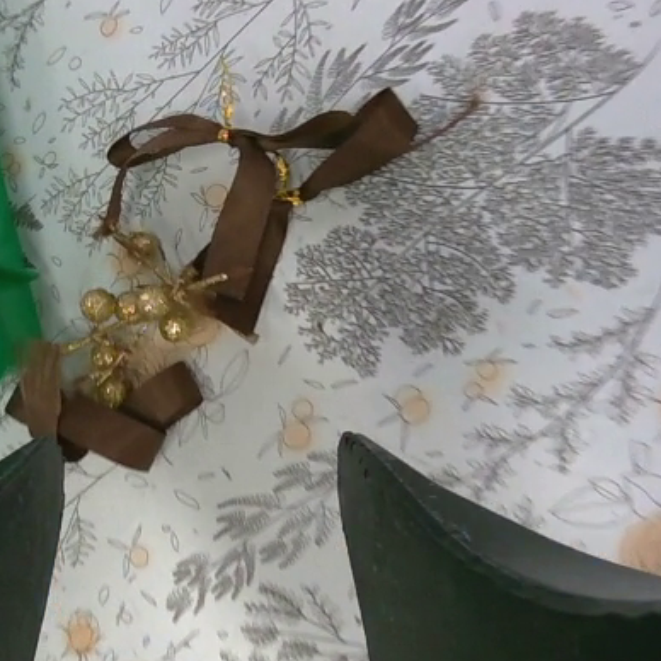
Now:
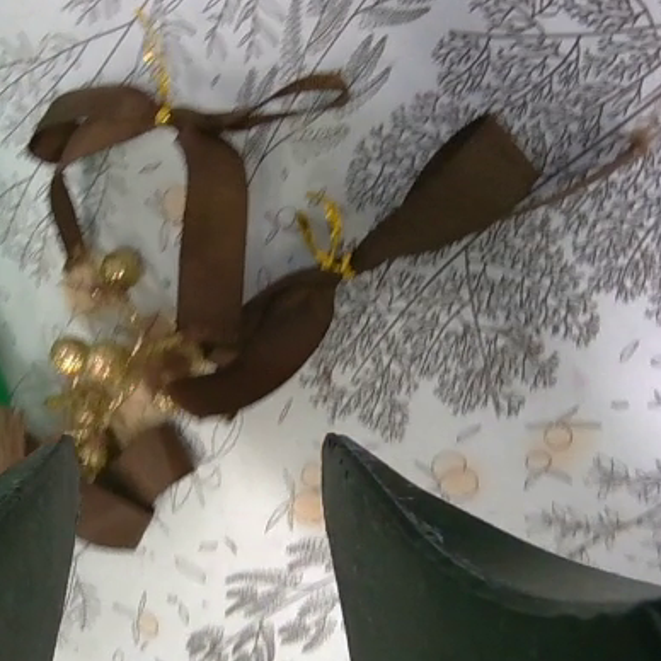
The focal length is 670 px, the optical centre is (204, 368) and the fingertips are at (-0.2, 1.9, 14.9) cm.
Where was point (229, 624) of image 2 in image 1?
[215, 549]
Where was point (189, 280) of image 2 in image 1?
[220, 250]
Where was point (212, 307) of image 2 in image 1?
[235, 271]
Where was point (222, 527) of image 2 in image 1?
[220, 457]
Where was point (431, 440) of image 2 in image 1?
[396, 376]
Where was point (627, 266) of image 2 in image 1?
[532, 249]
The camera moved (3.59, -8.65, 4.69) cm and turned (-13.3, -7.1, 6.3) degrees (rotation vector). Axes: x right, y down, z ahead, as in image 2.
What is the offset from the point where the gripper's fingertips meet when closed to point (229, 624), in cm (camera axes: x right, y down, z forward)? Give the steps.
Match in image 1: (215, 549)
Lens distortion: small
Without the rotation = (215, 549) rotated by (13.3, 7.1, -6.3) degrees = (308, 384)
Disparity in y = 384 - 624 = -240 px
Pixels from centre = 384 - 368 = 16 px
Depth = (focal length · move down - pixels from centre · move ahead) / disparity = (670 · (-8.65) - 16 · 4.69) / (-240) = (-5795.5 - 75.04) / (-240) = -5870.54 / (-240) = 24.5 cm
Right of the camera = (x - centre x) · depth / focal length = (229 - 204) · 24.5 / 670 = 0.9 cm
Down from the camera = (y - centre y) · depth / focal length = (624 - 368) · 24.5 / 670 = 9.4 cm
From the fingertips = (right, down, depth) - fingertips = (0.9, 9.4, 24.5) - (-0.2, 1.9, 14.9) = (1.1, 7.5, 9.6) cm
Between the fingers? no
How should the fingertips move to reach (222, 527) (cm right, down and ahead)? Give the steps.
Match in image 1: (220, 457)
Lens distortion: small
Without the rotation = (220, 457) rotated by (13.3, 7.1, -6.3) degrees = (305, 294)
Disparity in y = 294 - 527 = -233 px
Pixels from centre = 294 - 368 = -74 px
Depth = (focal length · move down - pixels from centre · move ahead) / disparity = (670 · (-8.65) - (-74) · 4.69) / (-233) = (-5795.5 - (-347.06)) / (-233) = -5448.44 / (-233) = 23.4 cm
Right of the camera = (x - centre x) · depth / focal length = (222 - 204) · 23.4 / 670 = 0.6 cm
Down from the camera = (y - centre y) · depth / focal length = (527 - 368) · 23.4 / 670 = 5.6 cm
From the fingertips = (right, down, depth) - fingertips = (0.6, 5.6, 23.4) - (-0.2, 1.9, 14.9) = (0.8, 3.7, 8.5) cm
Between the fingers? no
